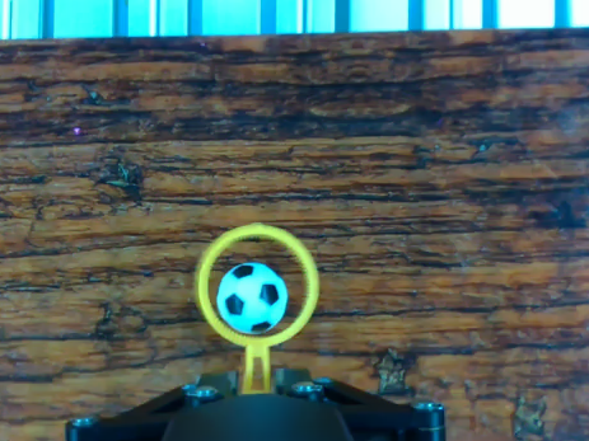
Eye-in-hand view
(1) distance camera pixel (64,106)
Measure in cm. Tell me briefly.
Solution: The camera's distance to pixel (64,106) comes out to 30.5 cm.
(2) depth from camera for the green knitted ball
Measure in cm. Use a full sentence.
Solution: I don't see the green knitted ball anywhere in the frame.
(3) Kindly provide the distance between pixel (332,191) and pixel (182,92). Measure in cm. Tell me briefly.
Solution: Straight-line distance, pixel (332,191) to pixel (182,92): 9.7 cm.
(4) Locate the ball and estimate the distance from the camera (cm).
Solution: (252,298), 27.2 cm
